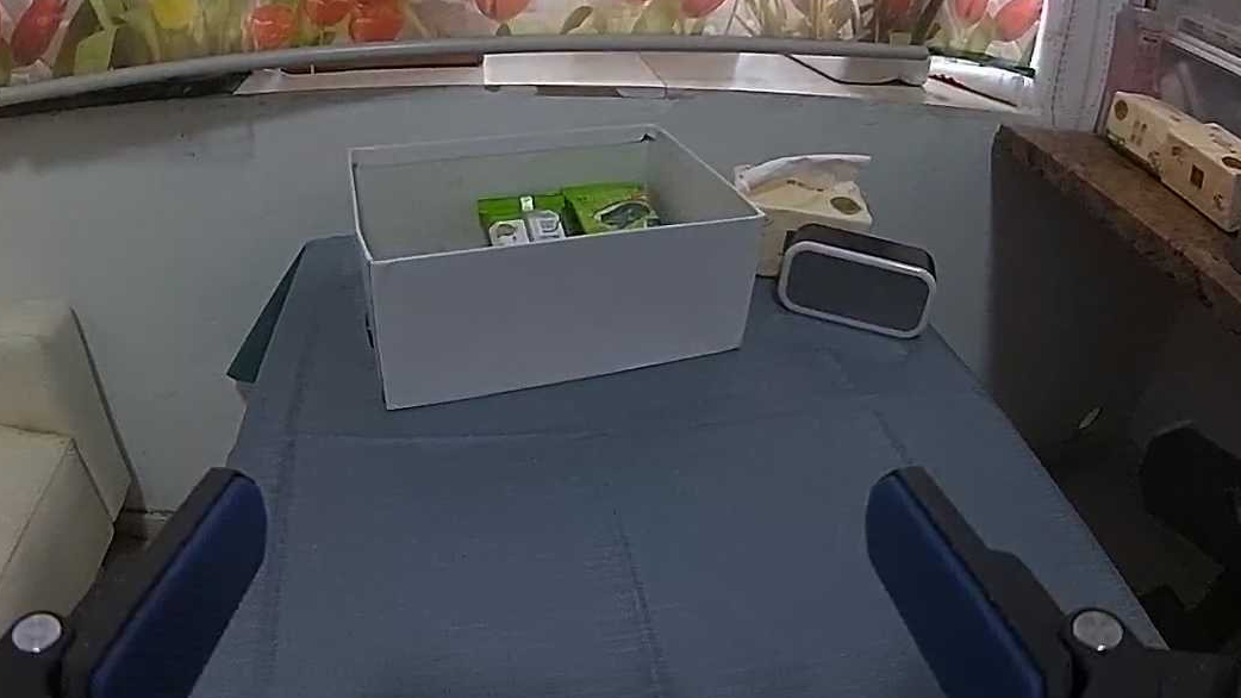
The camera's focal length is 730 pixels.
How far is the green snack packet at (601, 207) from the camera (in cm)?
69.3
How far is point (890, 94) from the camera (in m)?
0.834
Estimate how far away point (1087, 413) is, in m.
1.171
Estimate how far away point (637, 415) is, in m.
0.504
